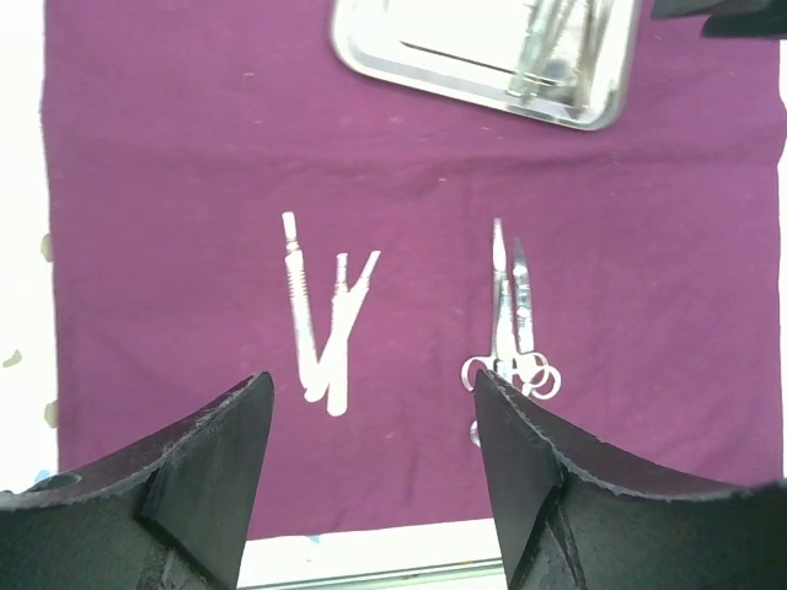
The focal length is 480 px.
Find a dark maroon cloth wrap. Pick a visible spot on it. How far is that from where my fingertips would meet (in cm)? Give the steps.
Where the fingertips would meet: at (374, 378), depth: about 14.8 cm
Dark maroon cloth wrap: at (201, 119), depth: about 35.4 cm
Forward = object depth - fingertip depth = 35.4 - 14.8 = 20.6 cm
Right of the fingertips: about -14.1 cm
Down from the fingertips: about -15.8 cm
Straight-line distance = sqrt(forward^2 + right^2 + down^2) = sqrt(20.6^2 + (-14.1)^2 + (-15.8)^2) = 29.5 cm
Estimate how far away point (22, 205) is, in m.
0.334
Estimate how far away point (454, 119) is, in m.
0.386
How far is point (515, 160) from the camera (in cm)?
39.5
